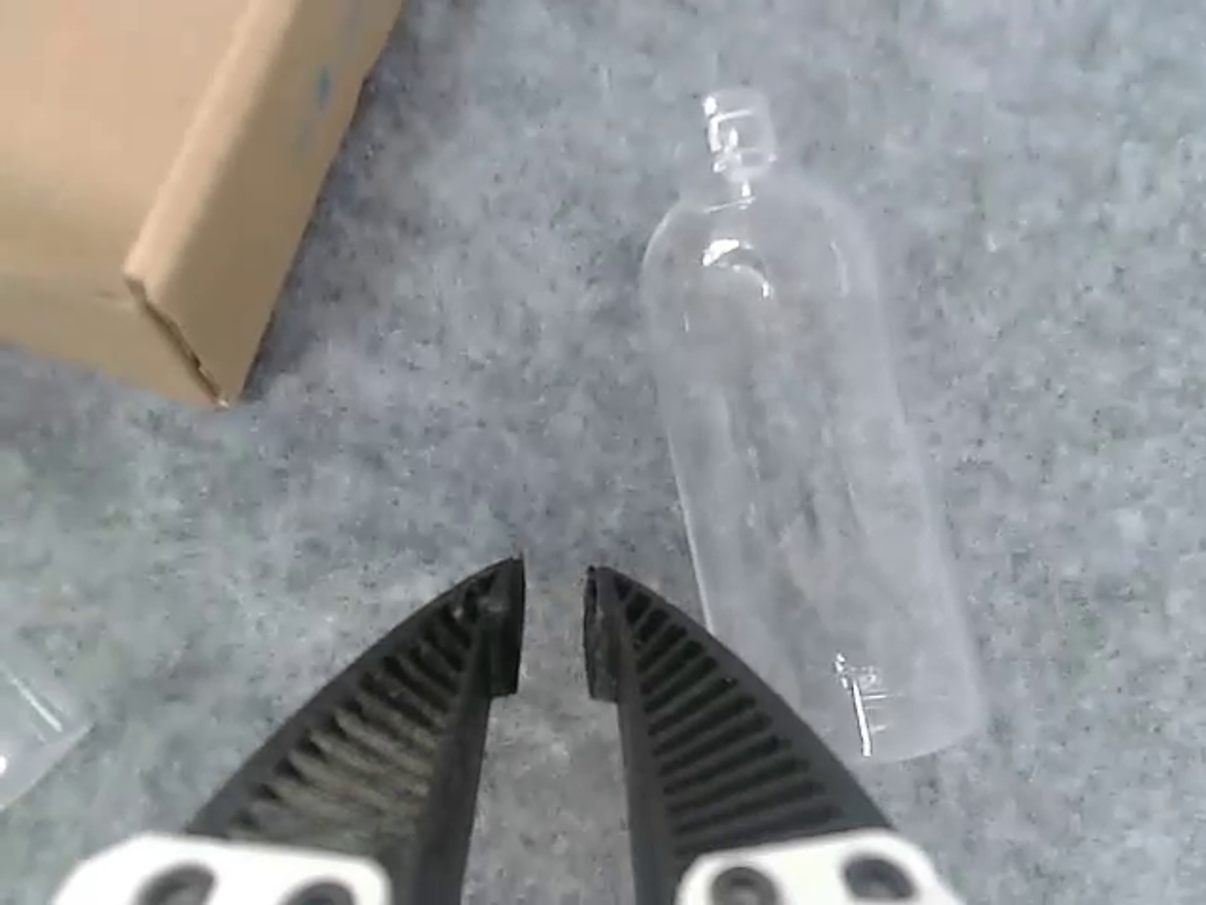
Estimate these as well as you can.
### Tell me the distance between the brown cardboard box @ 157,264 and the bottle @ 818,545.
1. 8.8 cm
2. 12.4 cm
2

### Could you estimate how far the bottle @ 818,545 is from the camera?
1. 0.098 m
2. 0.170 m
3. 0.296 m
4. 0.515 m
2

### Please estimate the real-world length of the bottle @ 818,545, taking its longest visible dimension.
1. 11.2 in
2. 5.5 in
2

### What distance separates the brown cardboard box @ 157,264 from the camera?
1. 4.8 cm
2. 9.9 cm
2

